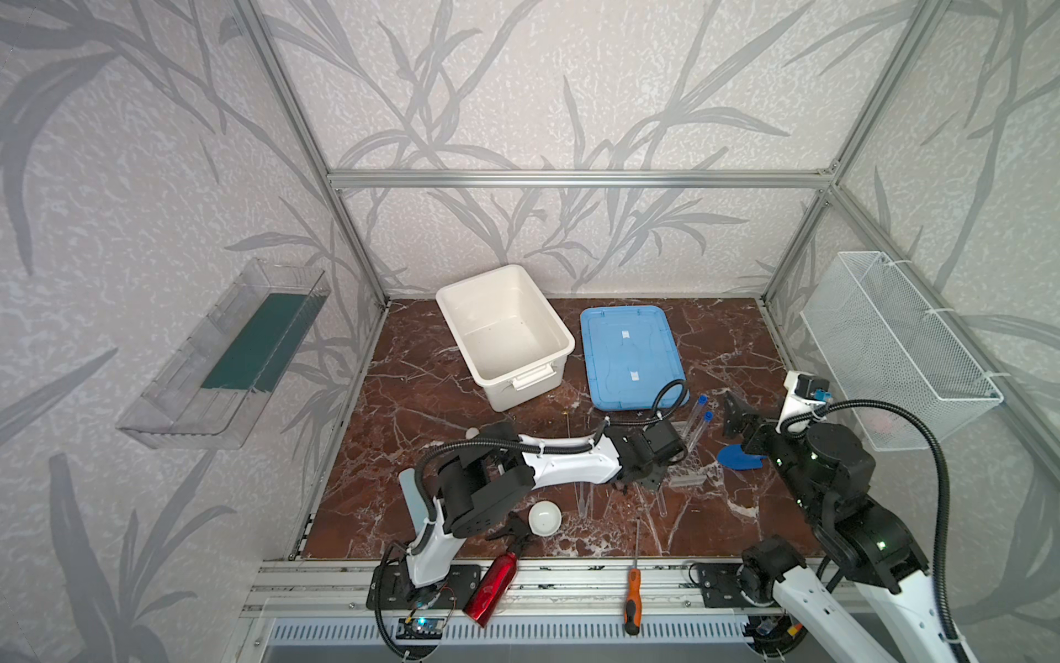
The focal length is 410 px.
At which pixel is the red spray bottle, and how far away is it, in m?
(488, 594), 0.708 m
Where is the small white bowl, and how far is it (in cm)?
(544, 516), 82.5 cm
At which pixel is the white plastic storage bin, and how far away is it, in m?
(517, 346), 1.118 m
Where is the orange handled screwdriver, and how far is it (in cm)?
(632, 606), 71.3 cm
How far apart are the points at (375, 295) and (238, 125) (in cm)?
56.3
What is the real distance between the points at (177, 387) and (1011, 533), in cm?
127.8
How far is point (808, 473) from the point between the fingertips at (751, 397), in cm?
20.0
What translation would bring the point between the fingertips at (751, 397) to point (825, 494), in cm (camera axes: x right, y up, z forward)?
-0.7, -8.4, -20.2
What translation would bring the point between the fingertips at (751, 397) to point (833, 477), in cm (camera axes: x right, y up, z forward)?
-0.5, -6.0, -21.2
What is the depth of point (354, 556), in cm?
78.9
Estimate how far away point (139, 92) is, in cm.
55.5
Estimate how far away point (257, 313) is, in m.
0.76
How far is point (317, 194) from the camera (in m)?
0.96
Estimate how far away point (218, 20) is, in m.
0.68
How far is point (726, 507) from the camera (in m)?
0.85
